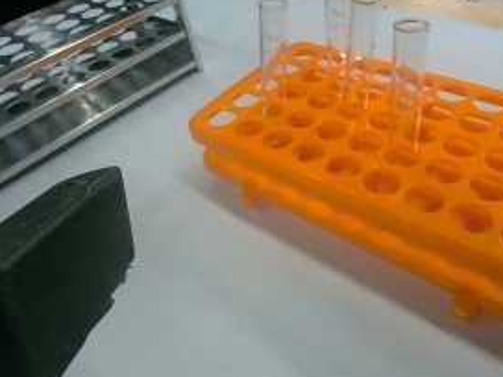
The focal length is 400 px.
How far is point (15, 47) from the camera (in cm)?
29.9
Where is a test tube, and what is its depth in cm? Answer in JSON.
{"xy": [409, 28], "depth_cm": 17.0}
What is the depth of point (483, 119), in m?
0.227
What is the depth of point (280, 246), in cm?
23.8
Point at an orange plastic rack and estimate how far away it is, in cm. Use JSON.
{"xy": [433, 211], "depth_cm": 19.0}
